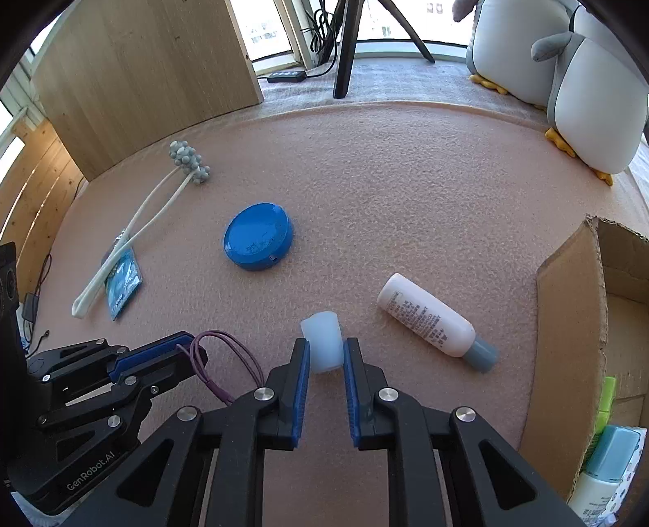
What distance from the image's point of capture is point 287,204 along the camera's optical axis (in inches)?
7.41

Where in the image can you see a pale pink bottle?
(427, 322)

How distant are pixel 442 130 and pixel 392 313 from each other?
0.596 feet

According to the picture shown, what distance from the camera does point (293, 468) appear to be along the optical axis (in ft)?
0.353

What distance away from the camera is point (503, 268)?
13.1 cm

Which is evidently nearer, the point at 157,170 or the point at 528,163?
the point at 528,163

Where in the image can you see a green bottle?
[605,402]

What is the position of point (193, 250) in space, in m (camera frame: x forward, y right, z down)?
(0.193, -0.110, -0.012)

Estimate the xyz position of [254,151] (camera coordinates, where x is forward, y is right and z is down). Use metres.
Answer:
(0.233, -0.070, -0.115)

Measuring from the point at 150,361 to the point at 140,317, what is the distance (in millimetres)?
104

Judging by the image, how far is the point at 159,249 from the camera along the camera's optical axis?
207 millimetres

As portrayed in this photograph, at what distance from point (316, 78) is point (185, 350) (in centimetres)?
36.5

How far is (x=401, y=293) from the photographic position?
12.1cm

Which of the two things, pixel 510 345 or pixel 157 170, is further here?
pixel 157 170

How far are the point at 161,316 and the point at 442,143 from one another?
0.279 m

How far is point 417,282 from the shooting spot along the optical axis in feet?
0.462

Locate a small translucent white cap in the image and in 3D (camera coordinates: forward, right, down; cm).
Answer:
(322, 341), at (12.1, -0.1, 3.8)

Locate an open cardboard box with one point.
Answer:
(570,324)

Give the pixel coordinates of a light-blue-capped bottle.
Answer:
(607,459)

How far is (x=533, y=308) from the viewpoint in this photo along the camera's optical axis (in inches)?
4.52

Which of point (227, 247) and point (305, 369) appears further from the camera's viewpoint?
point (227, 247)

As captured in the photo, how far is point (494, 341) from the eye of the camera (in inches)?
4.51
